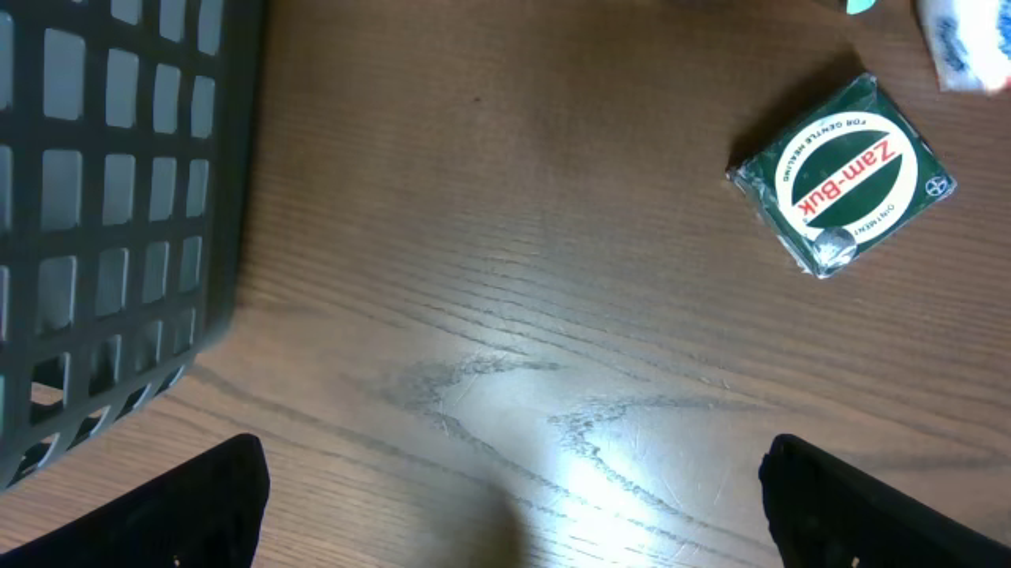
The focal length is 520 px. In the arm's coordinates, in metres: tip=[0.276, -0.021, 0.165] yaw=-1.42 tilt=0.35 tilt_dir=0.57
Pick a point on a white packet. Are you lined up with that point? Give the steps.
White packet: pixel (967, 33)
Going straight down, the gripper lands at: (557, 303)
Offset right in the picture: about 0.167 m
Offset up in the picture: about 0.121 m
Picture right, in the arm's axes = (cos(yaw), sin(yaw)) = (cos(-1.42), sin(-1.42)) = (0.150, -0.989)
Picture up, in the arm's axes = (-sin(yaw), cos(yaw)) = (0.989, 0.150)
Move = offset right * picture right + offset up * picture up = 0.167 * (0.150, -0.989) + 0.121 * (0.989, 0.150) = (0.145, -0.147) m
Target = tip + move = (0.276, -0.021) + (0.145, -0.147) = (0.421, -0.168) m
Distance to move = sqrt(0.145^2 + (-0.147)^2) = 0.206 m
Lined up (within 0.02 m)? 0.206 >= 0.02, so no
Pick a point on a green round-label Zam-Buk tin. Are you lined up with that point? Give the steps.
Green round-label Zam-Buk tin: pixel (847, 175)
Going straight down, the gripper lands at: (557, 303)
Offset right in the picture: about 0.123 m
Offset up in the picture: about 0.064 m
Picture right, in the arm's axes = (cos(yaw), sin(yaw)) = (cos(-1.42), sin(-1.42)) = (0.150, -0.989)
Picture up, in the arm's axes = (-sin(yaw), cos(yaw)) = (0.989, 0.150)
Move = offset right * picture right + offset up * picture up = 0.123 * (0.150, -0.989) + 0.064 * (0.989, 0.150) = (0.082, -0.112) m
Target = tip + move = (0.276, -0.021) + (0.082, -0.112) = (0.358, -0.133) m
Distance to move = sqrt(0.082^2 + (-0.112)^2) = 0.139 m
Lined up (within 0.02 m)? 0.139 >= 0.02, so no
